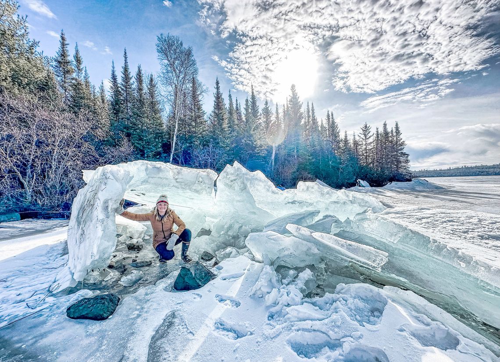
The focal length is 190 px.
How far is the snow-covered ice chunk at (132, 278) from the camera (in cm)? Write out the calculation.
Endpoints: (121, 285), (142, 271)
Physical size: about 37.2 cm
Size in pixels = sqrt((142 - 121)^2 + (285 - 271)^2) = 25 px
Depth = focal length * physical size / size in pixels = 190 * 37.2 / 25 = 282.7 cm
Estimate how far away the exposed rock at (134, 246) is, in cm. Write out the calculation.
Endpoints: (126, 245), (142, 246)
Physical size: about 35.9 cm
Size in pixels = sqrt((142 - 126)^2 + (246 - 245)^2) = 16 px
Depth = focal length * physical size / size in pixels = 190 * 35.9 / 16 = 426.3 cm
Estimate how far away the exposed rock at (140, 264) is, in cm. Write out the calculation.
Endpoints: (129, 264), (151, 263)
Physical size: about 38.3 cm
Size in pixels = sqrt((151 - 129)^2 + (264 - 263)^2) = 22 px
Depth = focal length * physical size / size in pixels = 190 * 38.3 / 22 = 330.8 cm
